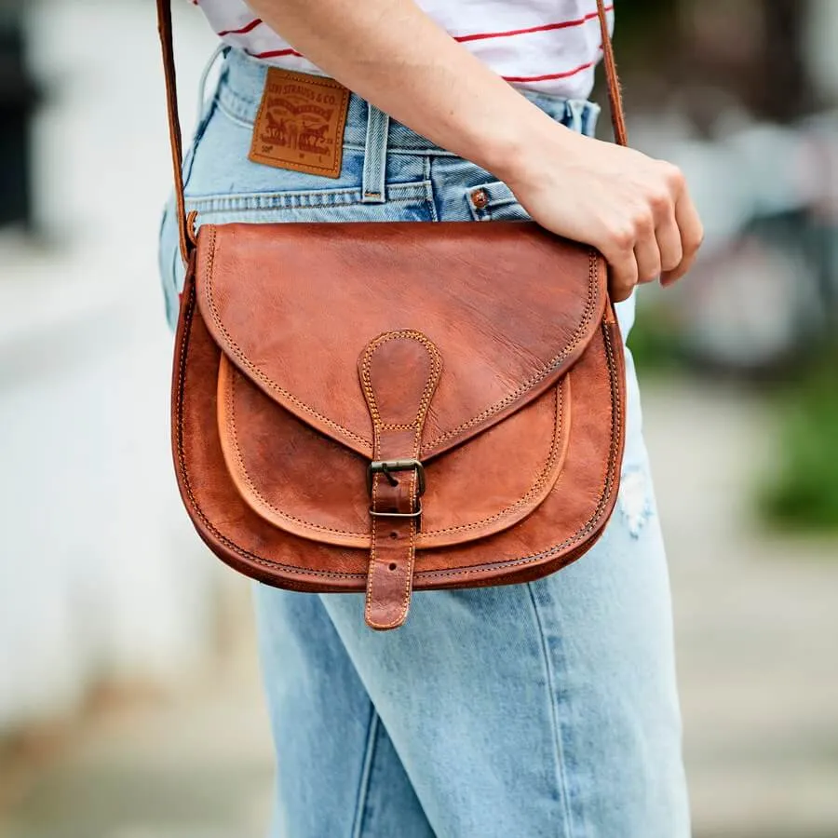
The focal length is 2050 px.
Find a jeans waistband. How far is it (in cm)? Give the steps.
Position in the image: (365, 114)
Opposite edges: (217, 92), (591, 131)
Span in pixels = √((591 - 217)² + (131 - 92)²) = 376 px
True span ≈ 22.2 cm
Distance = focal length · true span / span in pixels = 2050 · 22.2 / 376 = 121.0 cm
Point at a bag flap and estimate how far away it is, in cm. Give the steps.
Position in the image: (400, 286)
Opposite edges: (202, 308), (599, 322)
Span in pixels = √((599 - 202)² + (322 - 308)²) = 397 px
True span ≈ 22.1 cm
Distance = focal length · true span / span in pixels = 2050 · 22.1 / 397 = 114.1 cm
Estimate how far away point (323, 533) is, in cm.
110.7
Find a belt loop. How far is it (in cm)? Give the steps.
Position in the image: (375, 155)
Opposite edges: (373, 203), (377, 108)
Span in pixels = √((377 - 373)² + (203 - 108)²) = 95 px
True span ≈ 5.4 cm
Distance = focal length · true span / span in pixels = 2050 · 5.4 / 95 = 116.5 cm
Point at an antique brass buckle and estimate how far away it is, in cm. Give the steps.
Position in the image: (394, 481)
Opposite edges: (385, 460), (413, 517)
Span in pixels = √((413 - 385)² + (517 - 460)²) = 64 px
True span ≈ 3.4 cm
Distance = focal length · true span / span in pixels = 2050 · 3.4 / 64 = 108.9 cm
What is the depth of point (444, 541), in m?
1.10
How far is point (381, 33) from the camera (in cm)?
109.6
